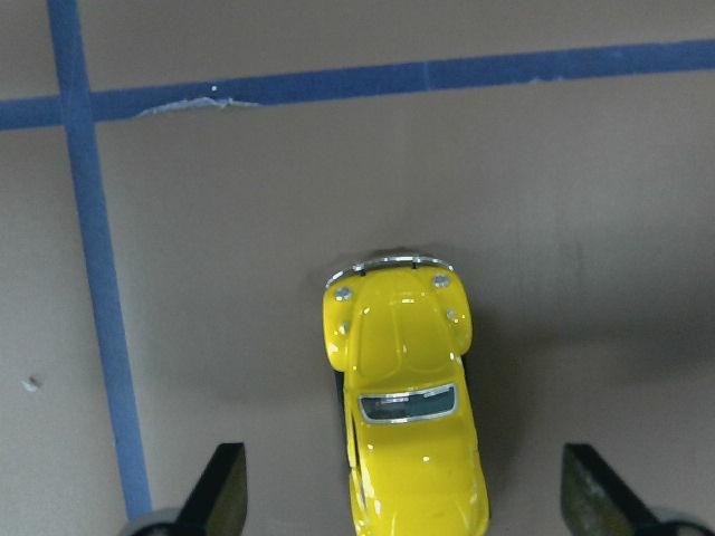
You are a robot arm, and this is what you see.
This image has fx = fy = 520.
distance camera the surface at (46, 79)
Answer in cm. 17.4 cm
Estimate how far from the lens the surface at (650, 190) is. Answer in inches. 7.2 in
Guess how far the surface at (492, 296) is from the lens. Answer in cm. 18.6 cm
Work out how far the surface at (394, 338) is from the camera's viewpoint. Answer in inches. 6.1 in
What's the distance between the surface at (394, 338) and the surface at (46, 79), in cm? 14.5 cm
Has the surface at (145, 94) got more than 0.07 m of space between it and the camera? Yes
